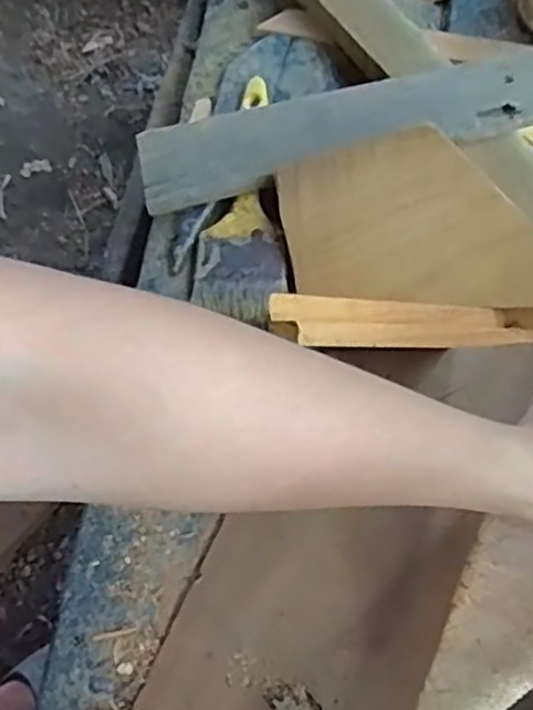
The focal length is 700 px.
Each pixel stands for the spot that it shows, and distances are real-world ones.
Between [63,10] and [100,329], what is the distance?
59.38 inches

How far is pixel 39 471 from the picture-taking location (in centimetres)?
19.6

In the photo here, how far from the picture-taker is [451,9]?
0.667 m

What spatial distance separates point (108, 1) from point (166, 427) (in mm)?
1502

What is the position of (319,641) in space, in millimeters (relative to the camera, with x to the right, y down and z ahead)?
(28, 153, 358)

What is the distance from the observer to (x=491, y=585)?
30.8 cm

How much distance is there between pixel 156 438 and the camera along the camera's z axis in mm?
198

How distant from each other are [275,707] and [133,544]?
17.3 cm

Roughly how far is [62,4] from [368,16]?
109.9 centimetres

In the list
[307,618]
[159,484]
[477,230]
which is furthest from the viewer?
[477,230]

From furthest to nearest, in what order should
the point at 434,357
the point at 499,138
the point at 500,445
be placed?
the point at 499,138 → the point at 434,357 → the point at 500,445

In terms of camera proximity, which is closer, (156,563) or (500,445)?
(500,445)

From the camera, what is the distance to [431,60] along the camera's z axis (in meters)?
0.561

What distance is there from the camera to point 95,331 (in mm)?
190

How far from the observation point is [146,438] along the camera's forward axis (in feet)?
0.648

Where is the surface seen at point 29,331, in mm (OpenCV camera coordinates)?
(-59, -5, 180)

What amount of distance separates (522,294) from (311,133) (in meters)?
0.210

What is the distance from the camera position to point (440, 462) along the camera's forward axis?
0.248m

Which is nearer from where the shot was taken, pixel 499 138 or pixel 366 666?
pixel 366 666

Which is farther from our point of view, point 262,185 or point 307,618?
point 262,185

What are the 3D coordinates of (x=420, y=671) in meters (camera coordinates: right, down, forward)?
(0.069, 0.143, 0.298)

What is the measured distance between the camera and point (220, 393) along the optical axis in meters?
0.206

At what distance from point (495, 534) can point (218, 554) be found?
210 mm
